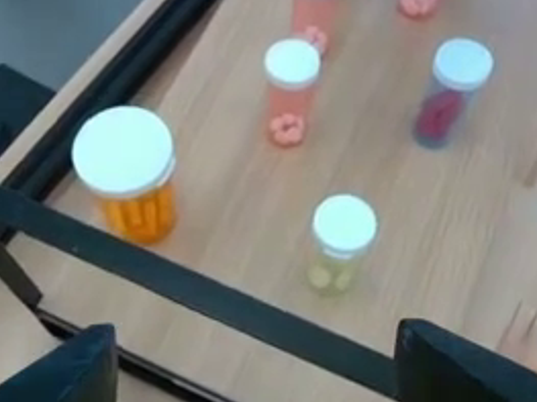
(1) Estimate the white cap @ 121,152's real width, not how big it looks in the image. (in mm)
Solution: Maybe 45 mm.
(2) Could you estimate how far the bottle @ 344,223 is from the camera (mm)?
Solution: About 281 mm from the camera.
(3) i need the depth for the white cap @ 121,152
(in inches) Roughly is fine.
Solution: That's 12 in.
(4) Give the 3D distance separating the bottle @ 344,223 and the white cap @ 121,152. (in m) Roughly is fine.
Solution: I get 0.10 m.
